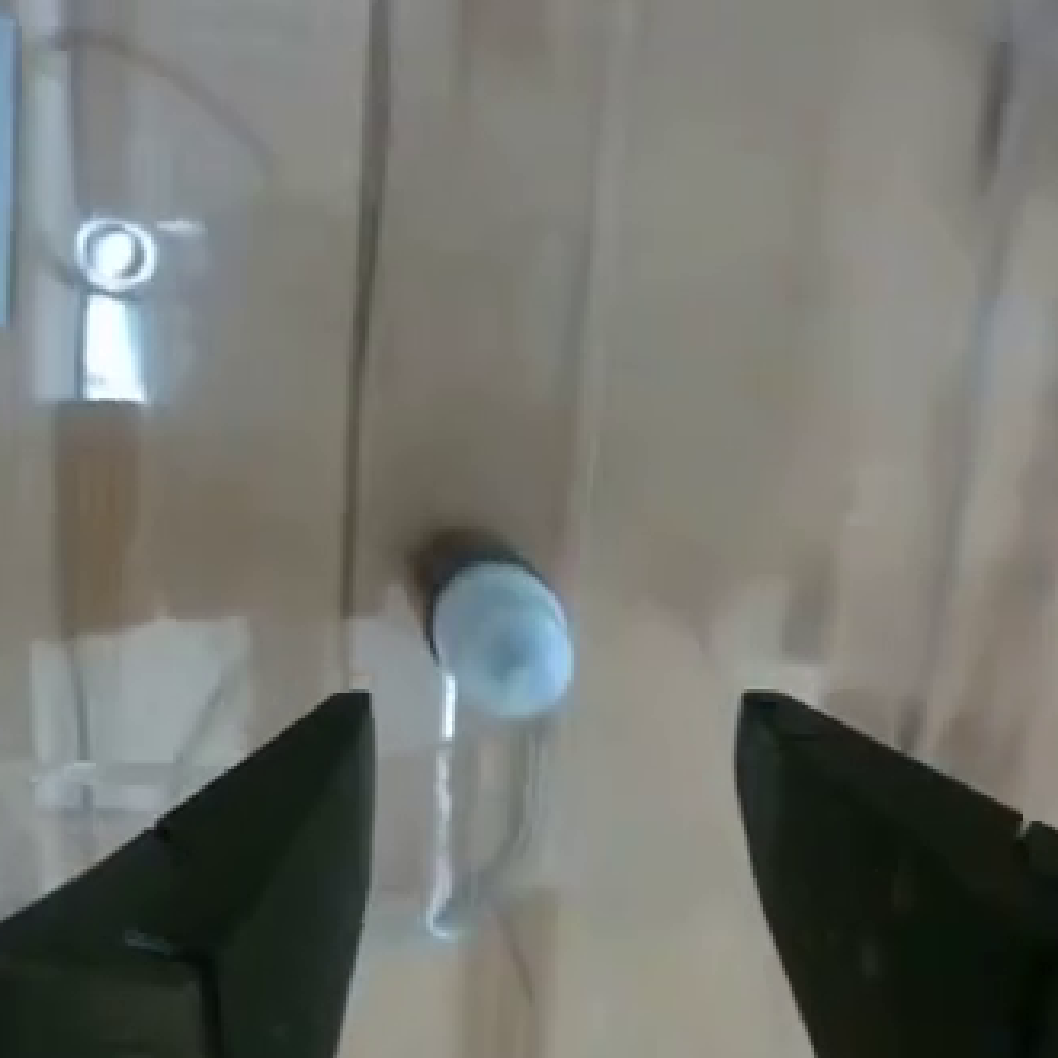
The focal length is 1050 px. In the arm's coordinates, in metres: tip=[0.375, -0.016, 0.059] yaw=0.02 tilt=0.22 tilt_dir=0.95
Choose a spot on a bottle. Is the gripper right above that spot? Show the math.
Bottle: at (498, 629)
Where the gripper would land: (515, 654)
Gap right in the picture: about -0.002 m
Gap up in the picture: about 0.003 m
Picture right, in the arm's axes = (cos(yaw), sin(yaw)) = (cos(0.02), sin(0.02)) = (1.000, 0.020)
Picture up, in the arm's axes = (-sin(yaw), cos(yaw)) = (-0.020, 1.000)
Move = gap right * picture right + gap up * picture up = -0.002 * (1.000, 0.020) + 0.003 * (-0.020, 1.000) = (-0.002, 0.003) m
New position = tip + move = (0.375, -0.016) + (-0.002, 0.003) = (0.373, -0.013) m
Length of the move = sqrt((-0.002)^2 + 0.003^2) = 0.004 m
Lined up (within 0.02 m)? 0.004 < 0.02, so yes
